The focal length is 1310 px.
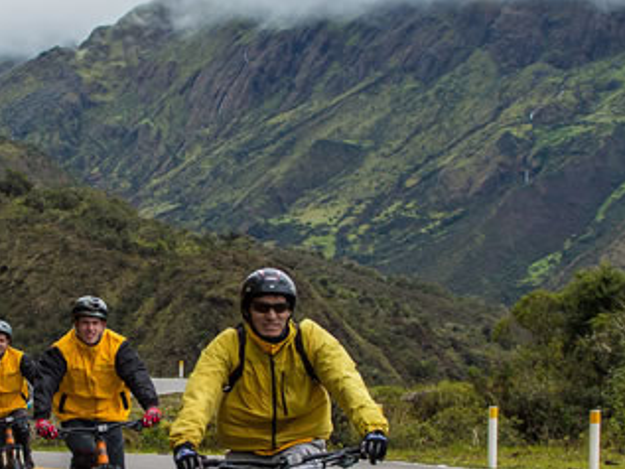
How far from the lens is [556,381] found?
118 ft

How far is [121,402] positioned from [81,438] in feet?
1.56

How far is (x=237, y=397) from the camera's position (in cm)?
632

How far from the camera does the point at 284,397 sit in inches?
248

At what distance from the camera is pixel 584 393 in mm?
35099

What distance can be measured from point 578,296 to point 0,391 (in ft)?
133

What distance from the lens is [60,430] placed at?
10455 mm

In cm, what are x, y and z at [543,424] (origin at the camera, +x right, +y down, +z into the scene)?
(544, 450, 3046)

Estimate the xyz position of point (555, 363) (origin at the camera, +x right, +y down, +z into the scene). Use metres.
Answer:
(8.17, 4.36, 43.50)

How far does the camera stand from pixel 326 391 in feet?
20.9

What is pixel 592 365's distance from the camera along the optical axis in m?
42.6

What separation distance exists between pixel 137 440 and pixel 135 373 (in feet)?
82.8

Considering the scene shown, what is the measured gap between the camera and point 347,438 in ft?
107

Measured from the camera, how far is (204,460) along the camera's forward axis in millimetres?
6052

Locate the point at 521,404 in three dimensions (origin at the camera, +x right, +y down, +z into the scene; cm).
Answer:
(513, 419, 3172)
